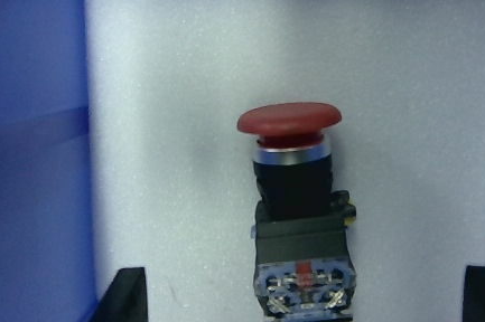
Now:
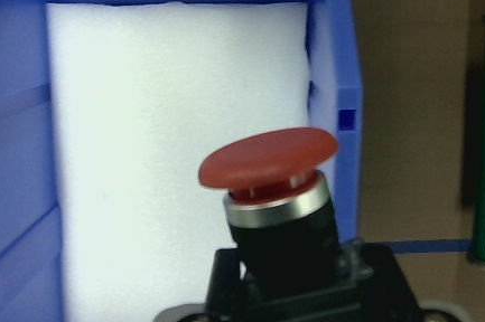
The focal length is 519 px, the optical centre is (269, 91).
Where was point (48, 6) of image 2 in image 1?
out of view
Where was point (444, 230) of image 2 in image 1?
out of view
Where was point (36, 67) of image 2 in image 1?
[66, 80]
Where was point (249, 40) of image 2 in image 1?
[410, 33]
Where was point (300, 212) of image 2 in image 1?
moved
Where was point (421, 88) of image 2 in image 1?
out of view
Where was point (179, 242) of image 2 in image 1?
out of view
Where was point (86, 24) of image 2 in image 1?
[147, 11]
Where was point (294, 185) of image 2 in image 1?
moved
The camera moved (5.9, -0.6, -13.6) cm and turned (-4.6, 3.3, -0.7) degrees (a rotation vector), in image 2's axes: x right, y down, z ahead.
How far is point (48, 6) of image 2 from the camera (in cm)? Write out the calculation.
Match in image 1: out of view, so can't triangulate
Depth by eye ≈ 33.8 cm
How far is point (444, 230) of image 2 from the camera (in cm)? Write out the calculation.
Match in image 1: out of view, so can't triangulate
Depth by eye ≈ 39.8 cm
